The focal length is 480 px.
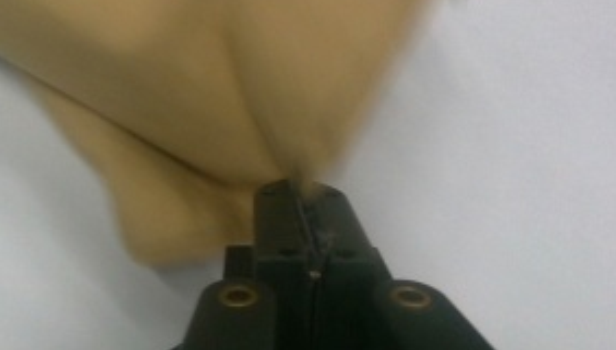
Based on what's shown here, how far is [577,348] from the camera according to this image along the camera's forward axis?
0.540 ft

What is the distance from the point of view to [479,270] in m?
0.166

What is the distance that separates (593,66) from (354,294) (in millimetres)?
202

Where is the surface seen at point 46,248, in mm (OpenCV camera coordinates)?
(-73, 20, 123)

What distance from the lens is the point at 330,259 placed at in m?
0.080

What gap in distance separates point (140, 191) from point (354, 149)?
0.255ft

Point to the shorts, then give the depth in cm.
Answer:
(169, 47), 10.3 cm

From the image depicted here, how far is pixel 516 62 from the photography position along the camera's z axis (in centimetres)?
21.5

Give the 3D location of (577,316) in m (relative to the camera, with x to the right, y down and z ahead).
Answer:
(0.090, 0.048, 0.170)

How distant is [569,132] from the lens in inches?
8.14

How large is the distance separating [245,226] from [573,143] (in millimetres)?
147

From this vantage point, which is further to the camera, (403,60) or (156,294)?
(403,60)

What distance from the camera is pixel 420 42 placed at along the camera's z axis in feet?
0.662

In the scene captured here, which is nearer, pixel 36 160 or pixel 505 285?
pixel 36 160

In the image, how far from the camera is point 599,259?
183 millimetres

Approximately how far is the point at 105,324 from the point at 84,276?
15 millimetres

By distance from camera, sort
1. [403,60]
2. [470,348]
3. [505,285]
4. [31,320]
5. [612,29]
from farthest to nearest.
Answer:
[612,29], [403,60], [505,285], [31,320], [470,348]

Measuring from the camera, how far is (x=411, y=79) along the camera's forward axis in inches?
7.53
